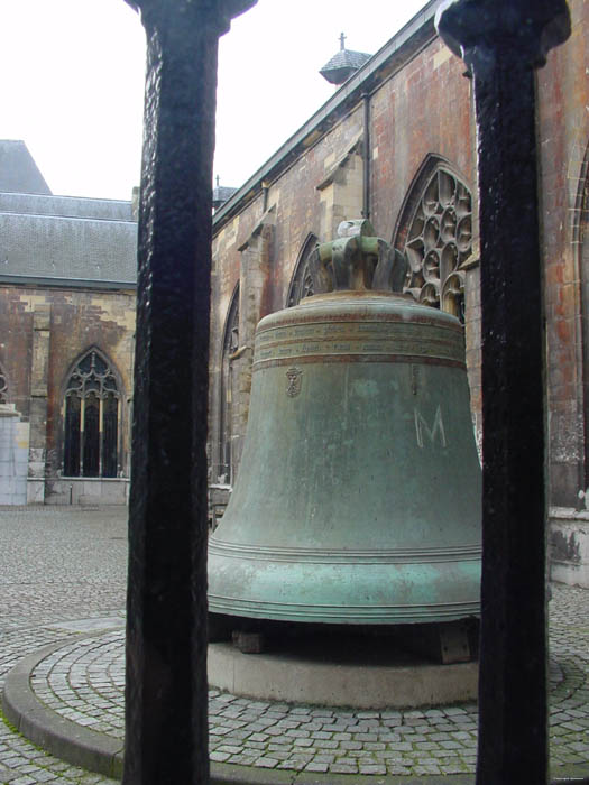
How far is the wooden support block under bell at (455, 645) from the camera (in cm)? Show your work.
Opposite edges: (455, 623), (455, 663)
Real span ≈ 15.4 cm
Apparent span = 663 - 623 = 40 px
Focal length ≈ 820 px
Distance = focal length · real span / apparent span = 820 · 15.4 / 40 = 315.7 cm
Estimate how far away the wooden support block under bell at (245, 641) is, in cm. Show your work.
Opposite edges: (232, 642), (263, 642)
Real span ≈ 12.6 cm
Apparent span = 263 - 232 = 31 px
Distance = focal length · real span / apparent span = 820 · 12.6 / 31 = 333.3 cm
